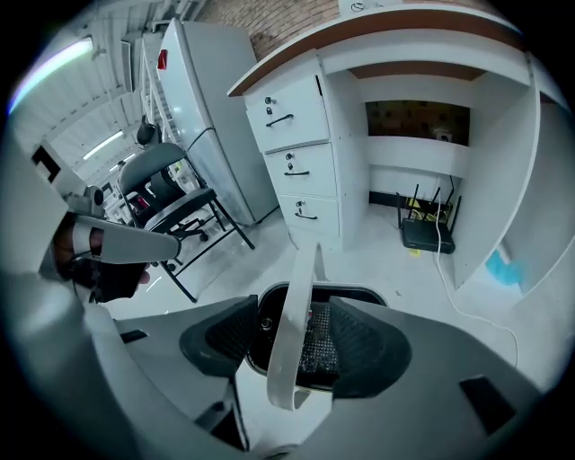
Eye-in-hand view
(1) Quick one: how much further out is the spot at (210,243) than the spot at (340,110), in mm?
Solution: About 668 mm.
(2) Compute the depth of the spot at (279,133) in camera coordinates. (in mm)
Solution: About 396 mm.
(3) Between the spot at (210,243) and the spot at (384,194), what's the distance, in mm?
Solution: About 1298 mm.
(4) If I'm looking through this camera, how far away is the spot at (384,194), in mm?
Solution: About 745 mm.
